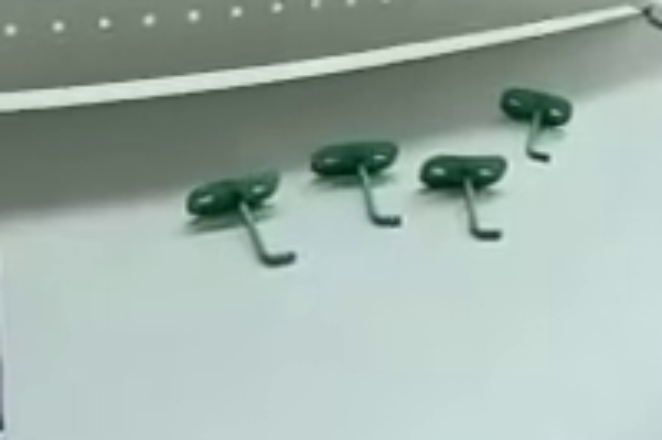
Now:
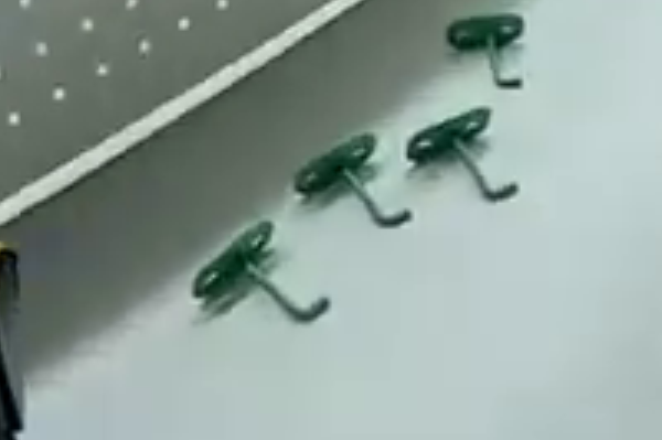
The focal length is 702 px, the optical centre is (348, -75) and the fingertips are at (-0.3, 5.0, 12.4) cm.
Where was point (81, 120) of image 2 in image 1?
[158, 50]
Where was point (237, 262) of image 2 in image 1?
[233, 199]
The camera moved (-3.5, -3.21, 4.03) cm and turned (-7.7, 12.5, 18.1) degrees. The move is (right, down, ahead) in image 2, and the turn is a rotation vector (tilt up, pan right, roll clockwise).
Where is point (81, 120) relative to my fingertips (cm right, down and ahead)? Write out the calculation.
Same point in image 1: (158, 50)
Lens distortion: too large to triangulate
Depth by eye ≈ 31.9 cm
Right of the camera ≈ -13.2 cm
Down from the camera ≈ 9.6 cm
Offset = (right, down, depth) − fingertips = (-13.2, 9.6, 31.9) − (-0.3, 5.0, 12.4) = (-12.9, 4.6, 19.5) cm
Would the fingertips close on that exact spot? no
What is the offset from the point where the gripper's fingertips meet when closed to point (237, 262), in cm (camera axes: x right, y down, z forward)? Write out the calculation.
Same point in image 1: (233, 199)
Lens distortion: too large to triangulate
Depth by eye ≈ 25.7 cm
Right of the camera ≈ -4.5 cm
Down from the camera ≈ 13.5 cm
Offset = (right, down, depth) − fingertips = (-4.5, 13.5, 25.7) − (-0.3, 5.0, 12.4) = (-4.2, 8.5, 13.3) cm
Would the fingertips close on that exact spot? no
